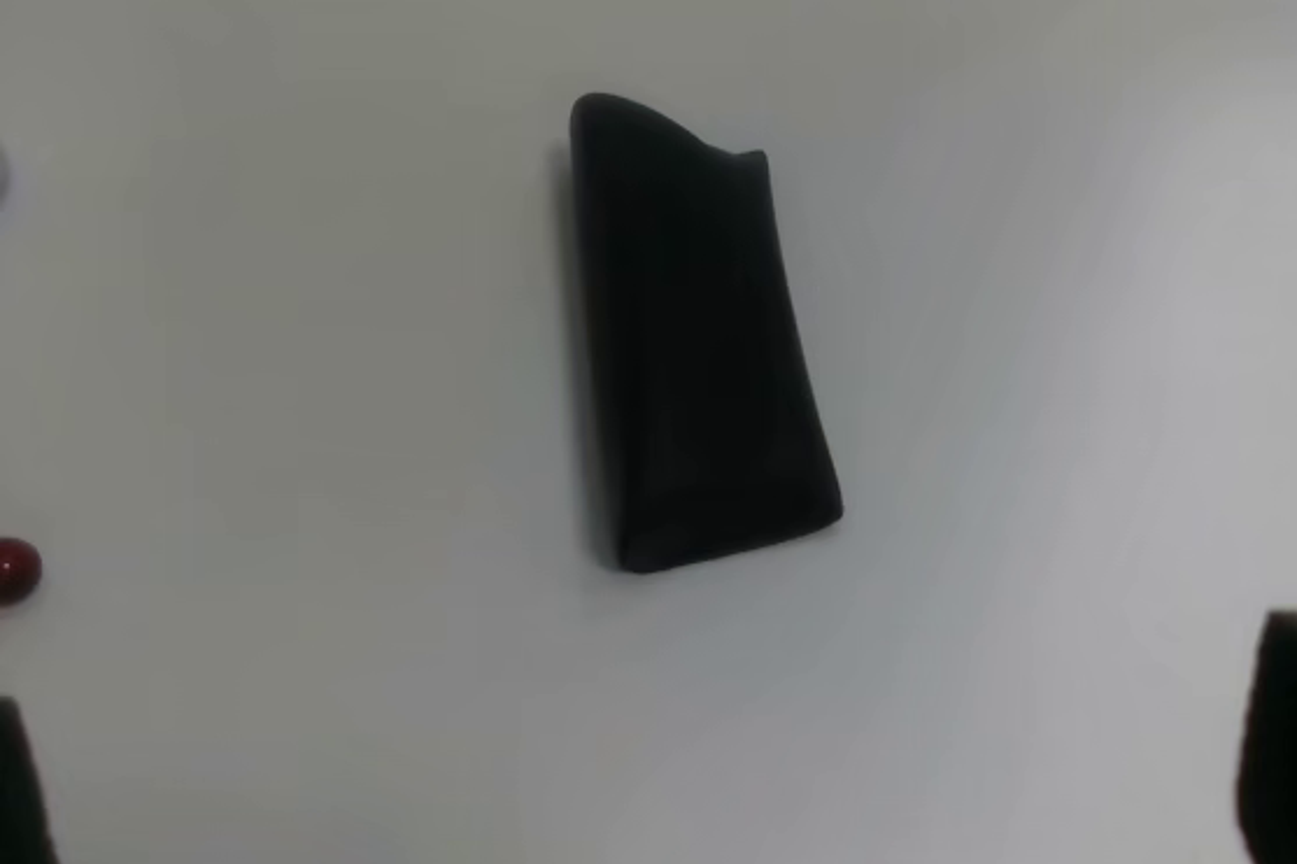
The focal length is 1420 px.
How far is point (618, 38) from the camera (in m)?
0.524
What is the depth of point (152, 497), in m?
0.408
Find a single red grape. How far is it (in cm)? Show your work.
Pixel: (12, 569)
Edges: (20, 539), (20, 602)
Apparent size = 602 - 539 = 63 px
True size ≈ 1.7 cm
Depth = focal length × true size / apparent size = 1420 × 1.7 / 63 = 38.3 cm
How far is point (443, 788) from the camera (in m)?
0.363
